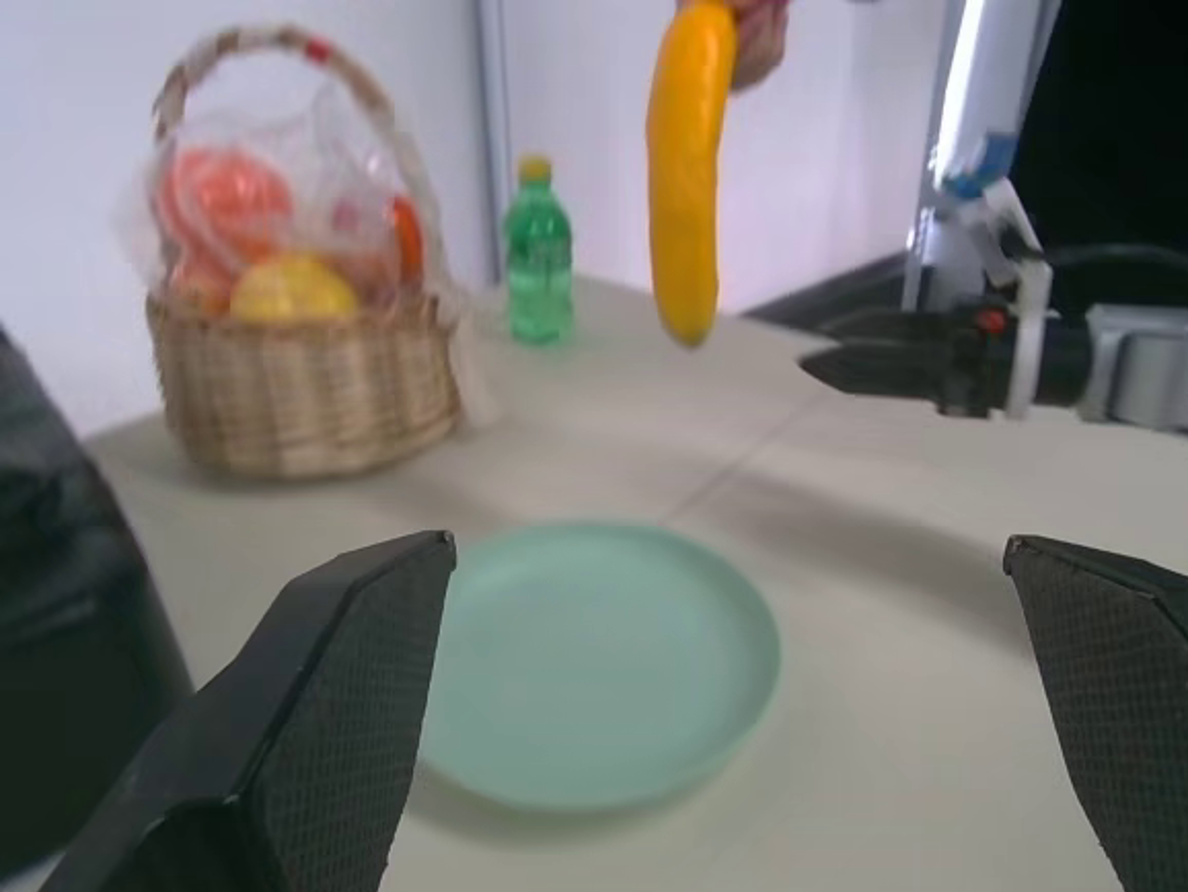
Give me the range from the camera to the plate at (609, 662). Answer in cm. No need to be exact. Approximately 40 cm
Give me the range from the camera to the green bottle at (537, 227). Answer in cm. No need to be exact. Approximately 68 cm
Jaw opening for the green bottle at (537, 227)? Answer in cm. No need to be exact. Approximately 5 cm
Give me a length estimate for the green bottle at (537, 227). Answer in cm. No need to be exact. Approximately 16 cm
